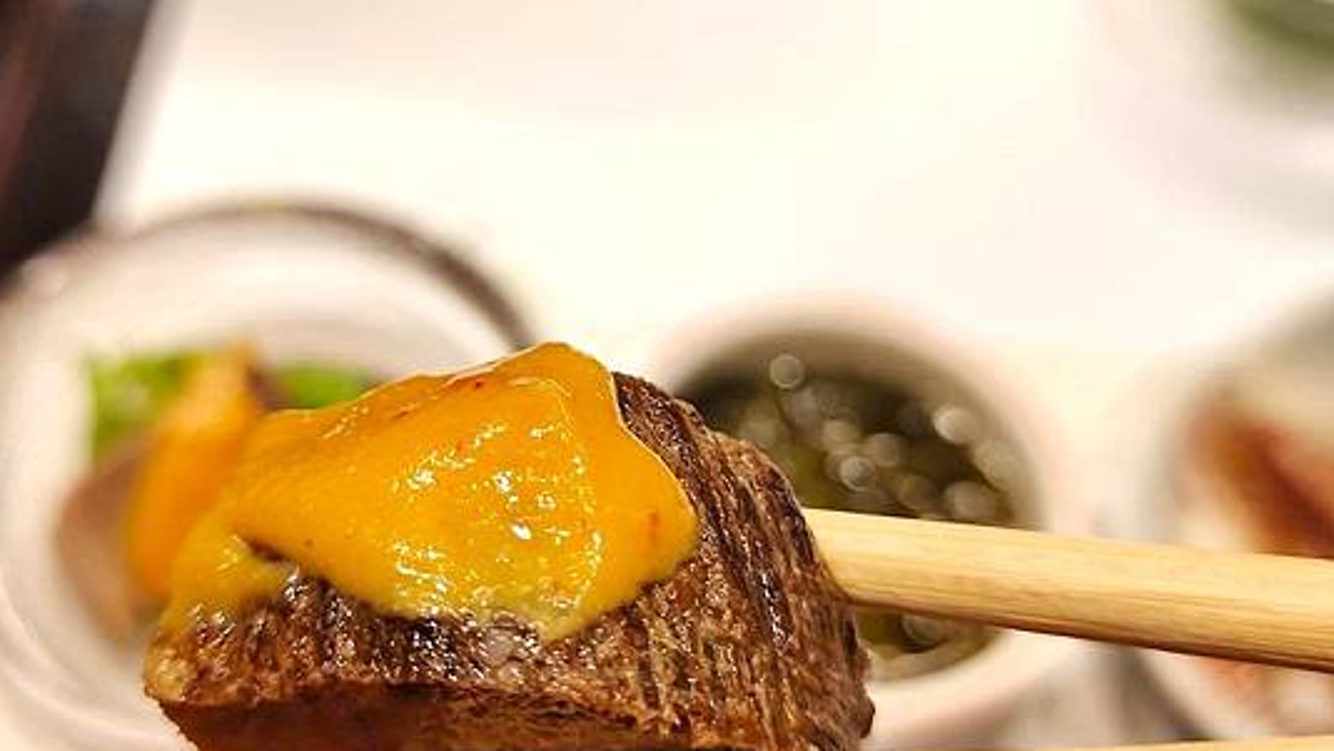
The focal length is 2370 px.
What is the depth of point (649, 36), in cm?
43.8
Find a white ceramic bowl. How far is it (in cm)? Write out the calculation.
Pixel: (981, 387)
Edges: (811, 298), (1026, 702)
Apparent size = sqrt((1026 - 811)^2 + (702 - 298)^2) = 458 px
True size ≈ 7.0 cm
Distance = focal length * true size / apparent size = 2370 * 7.0 / 458 = 36.2 cm
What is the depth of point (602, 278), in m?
0.418
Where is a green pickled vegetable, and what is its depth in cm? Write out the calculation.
Pixel: (165, 377)
Edges: (91, 395), (370, 377)
Apparent size = sqrt((370 - 91)^2 + (395 - 377)^2) = 280 px
True size ≈ 4.6 cm
Distance = focal length * true size / apparent size = 2370 * 4.6 / 280 = 38.9 cm
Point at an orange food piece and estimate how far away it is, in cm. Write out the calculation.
Pixel: (188, 465)
Edges: (135, 585), (238, 353)
Apparent size = sqrt((238 - 135)^2 + (585 - 353)^2) = 254 px
True size ≈ 3.9 cm
Distance = focal length * true size / apparent size = 2370 * 3.9 / 254 = 36.4 cm
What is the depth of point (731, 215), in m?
0.424
